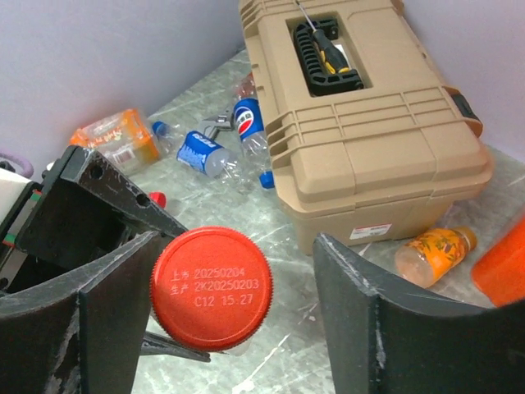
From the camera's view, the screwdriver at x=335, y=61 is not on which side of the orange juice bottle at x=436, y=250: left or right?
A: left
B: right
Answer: B
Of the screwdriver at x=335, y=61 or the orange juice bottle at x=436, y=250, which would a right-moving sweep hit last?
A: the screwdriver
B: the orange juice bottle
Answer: B
